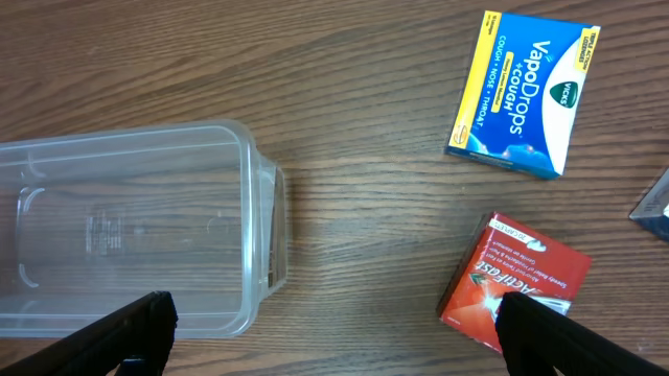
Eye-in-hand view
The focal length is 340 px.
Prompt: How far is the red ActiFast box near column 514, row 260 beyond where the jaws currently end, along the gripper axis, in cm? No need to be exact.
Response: 12 centimetres

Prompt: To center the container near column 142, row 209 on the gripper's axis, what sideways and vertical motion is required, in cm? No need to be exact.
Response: left by 19 centimetres, down by 9 centimetres

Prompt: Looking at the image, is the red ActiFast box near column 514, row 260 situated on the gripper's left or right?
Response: right

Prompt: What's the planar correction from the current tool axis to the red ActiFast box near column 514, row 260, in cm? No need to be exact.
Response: right by 13 centimetres, down by 7 centimetres

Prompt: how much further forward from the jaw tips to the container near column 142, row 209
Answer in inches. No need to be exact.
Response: 9 inches

